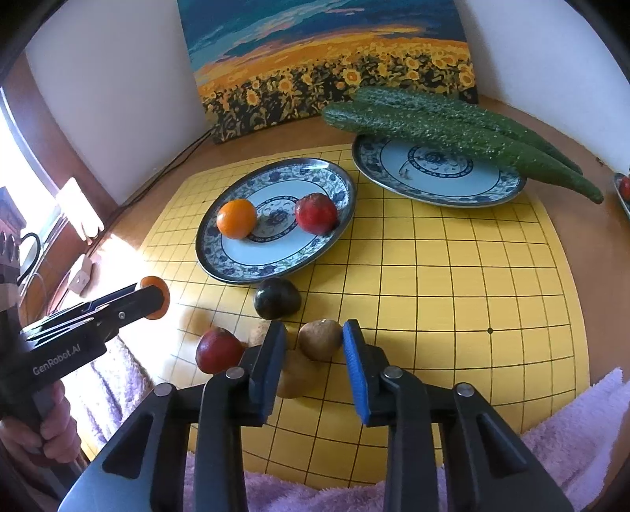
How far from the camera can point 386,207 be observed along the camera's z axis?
0.606ft

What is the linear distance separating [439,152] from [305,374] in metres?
0.230

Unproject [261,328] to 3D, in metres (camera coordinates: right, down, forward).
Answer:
(-0.031, 0.036, 0.130)

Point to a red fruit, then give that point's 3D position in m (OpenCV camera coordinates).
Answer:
(219,350), at (-0.054, 0.048, 0.121)

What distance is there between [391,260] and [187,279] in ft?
0.573

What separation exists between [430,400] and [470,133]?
0.634ft

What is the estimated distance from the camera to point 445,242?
0.153 meters

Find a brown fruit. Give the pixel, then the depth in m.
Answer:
[320, 338], 0.118 m

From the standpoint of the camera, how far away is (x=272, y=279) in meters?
0.143

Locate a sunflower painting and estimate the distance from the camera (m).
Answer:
[326,67], 0.291 m

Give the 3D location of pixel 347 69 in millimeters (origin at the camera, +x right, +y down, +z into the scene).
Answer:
(49, -309, 289)

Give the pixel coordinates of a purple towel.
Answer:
(571, 413)

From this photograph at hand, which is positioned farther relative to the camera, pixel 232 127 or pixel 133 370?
pixel 232 127

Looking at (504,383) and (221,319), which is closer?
(504,383)

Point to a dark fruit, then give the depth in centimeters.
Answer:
(276, 298), 13.8 centimeters

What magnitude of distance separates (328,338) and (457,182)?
168mm

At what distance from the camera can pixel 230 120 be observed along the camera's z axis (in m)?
0.364

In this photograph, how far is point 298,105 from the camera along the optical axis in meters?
0.339

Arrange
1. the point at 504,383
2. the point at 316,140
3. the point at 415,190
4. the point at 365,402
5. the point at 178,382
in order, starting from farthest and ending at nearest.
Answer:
the point at 316,140 → the point at 415,190 → the point at 178,382 → the point at 504,383 → the point at 365,402

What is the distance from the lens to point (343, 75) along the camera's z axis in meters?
0.297

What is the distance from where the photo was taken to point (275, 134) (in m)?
0.341

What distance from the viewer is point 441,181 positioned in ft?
0.588
